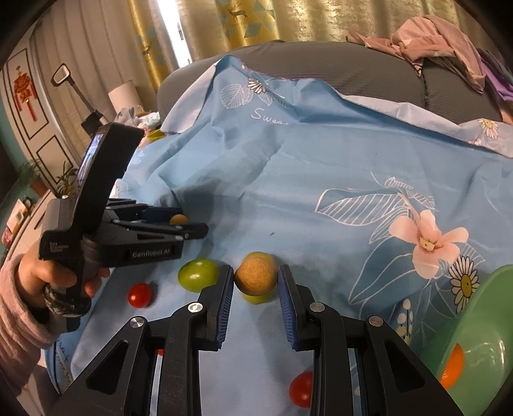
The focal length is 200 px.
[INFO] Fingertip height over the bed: 1.9 inches
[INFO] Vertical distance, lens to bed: 6.5 inches
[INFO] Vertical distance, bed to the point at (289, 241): 0.0 inches
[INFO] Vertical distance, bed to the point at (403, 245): 1.1 inches
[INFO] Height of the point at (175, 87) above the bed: 5.5 inches
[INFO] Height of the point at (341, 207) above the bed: 0.9 inches
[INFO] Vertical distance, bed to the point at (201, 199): 0.9 inches
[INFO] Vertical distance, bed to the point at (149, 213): 1.9 inches
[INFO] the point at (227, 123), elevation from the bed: 1.1 inches
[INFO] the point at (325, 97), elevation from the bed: 2.2 inches
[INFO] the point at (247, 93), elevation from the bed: 2.9 inches
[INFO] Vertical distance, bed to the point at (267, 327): 0.0 inches
